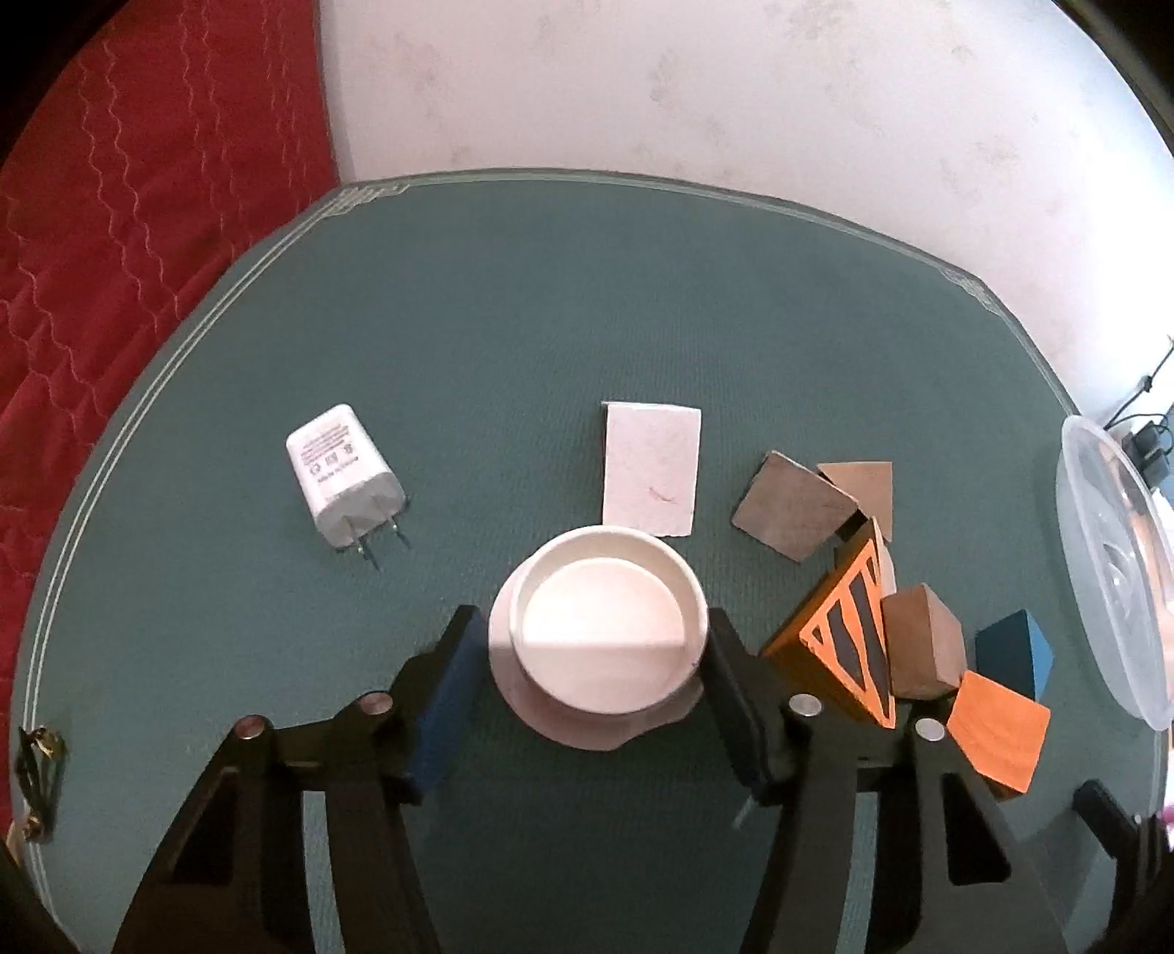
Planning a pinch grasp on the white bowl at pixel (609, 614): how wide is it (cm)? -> 4.8 cm
